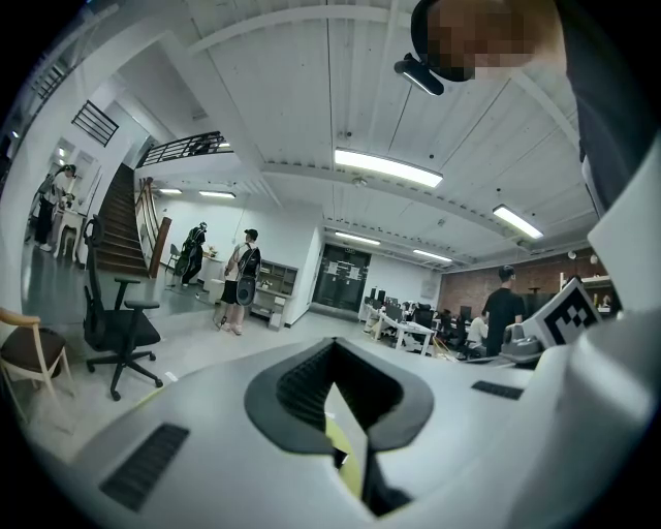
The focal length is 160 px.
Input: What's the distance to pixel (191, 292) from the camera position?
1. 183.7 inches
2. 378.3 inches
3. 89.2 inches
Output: 3.
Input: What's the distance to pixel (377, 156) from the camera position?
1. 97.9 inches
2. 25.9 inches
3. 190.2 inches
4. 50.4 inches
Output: 4.
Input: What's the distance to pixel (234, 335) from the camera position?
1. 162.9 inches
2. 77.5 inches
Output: 2.
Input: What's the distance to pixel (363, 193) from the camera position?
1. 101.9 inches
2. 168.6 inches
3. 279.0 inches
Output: 1.
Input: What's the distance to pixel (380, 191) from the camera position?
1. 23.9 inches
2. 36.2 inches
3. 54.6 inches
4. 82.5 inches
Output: 4.
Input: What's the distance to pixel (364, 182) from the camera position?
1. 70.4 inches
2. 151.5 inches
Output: 1.
